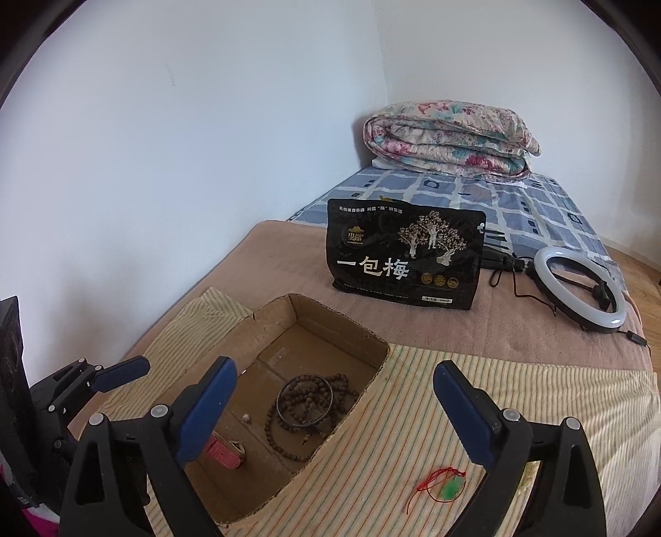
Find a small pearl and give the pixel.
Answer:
[247,418]

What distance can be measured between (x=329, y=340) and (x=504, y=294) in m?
0.31

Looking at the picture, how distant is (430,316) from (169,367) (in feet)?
1.37

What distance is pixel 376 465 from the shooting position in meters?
0.21

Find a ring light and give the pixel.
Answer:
(578, 289)

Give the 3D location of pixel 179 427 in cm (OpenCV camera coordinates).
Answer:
(-4.8, 4.4, 6.0)

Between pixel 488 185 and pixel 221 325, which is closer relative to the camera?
pixel 221 325

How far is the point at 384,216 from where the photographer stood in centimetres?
35.0

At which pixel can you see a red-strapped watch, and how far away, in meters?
(226, 452), 0.189 meters

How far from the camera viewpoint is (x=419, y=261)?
0.35 m

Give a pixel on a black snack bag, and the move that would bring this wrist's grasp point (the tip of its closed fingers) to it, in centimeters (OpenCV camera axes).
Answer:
(407, 255), offset (10.9, -8.2, 23.1)

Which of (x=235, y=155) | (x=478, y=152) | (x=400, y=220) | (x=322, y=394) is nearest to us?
(x=322, y=394)

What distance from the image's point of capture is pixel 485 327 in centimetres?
32.5

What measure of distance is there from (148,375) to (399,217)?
0.47 m

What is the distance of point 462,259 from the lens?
0.32m

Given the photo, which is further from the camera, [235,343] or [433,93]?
[433,93]

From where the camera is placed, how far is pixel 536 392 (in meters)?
0.22

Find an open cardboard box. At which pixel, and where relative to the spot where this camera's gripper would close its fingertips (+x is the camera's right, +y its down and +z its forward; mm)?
(330, 325), offset (-3, 13, 195)

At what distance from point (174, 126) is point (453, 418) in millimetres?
584

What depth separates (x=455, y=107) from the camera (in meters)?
0.72

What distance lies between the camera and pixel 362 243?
14.87 inches

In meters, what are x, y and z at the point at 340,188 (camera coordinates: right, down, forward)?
(0.031, -0.360, 0.890)

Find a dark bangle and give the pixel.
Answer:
(284,417)
